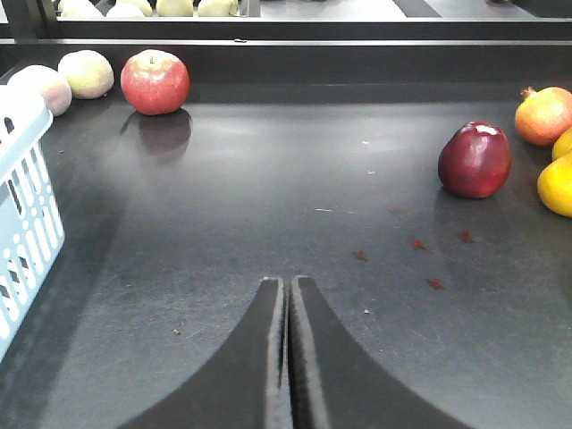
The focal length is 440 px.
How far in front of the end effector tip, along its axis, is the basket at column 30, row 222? Approx. 0.250 m.
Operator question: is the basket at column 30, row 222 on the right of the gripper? no
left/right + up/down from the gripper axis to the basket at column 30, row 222 Left 0.215 m, down 0.086 m.
